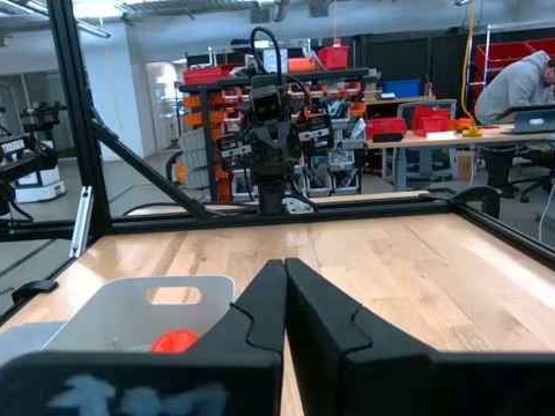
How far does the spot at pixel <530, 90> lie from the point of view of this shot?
approximately 2.81 meters

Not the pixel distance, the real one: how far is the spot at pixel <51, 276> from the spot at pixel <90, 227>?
approximately 0.18 meters

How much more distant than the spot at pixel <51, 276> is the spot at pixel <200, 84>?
approximately 1.99 meters

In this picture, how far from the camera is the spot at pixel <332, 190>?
approximately 2.46 meters

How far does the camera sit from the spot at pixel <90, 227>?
approximately 0.74 meters

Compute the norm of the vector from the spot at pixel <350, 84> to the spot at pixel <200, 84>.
approximately 1.01 meters

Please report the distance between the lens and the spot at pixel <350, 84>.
approximately 2.37 meters

